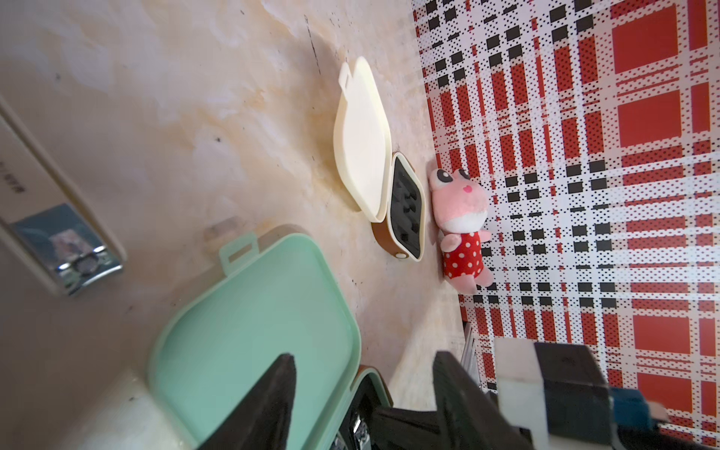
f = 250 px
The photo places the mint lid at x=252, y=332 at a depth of 134 millimeters.
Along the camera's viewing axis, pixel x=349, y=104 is 167 millimeters out.
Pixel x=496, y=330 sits 601 millimeters from the camera.
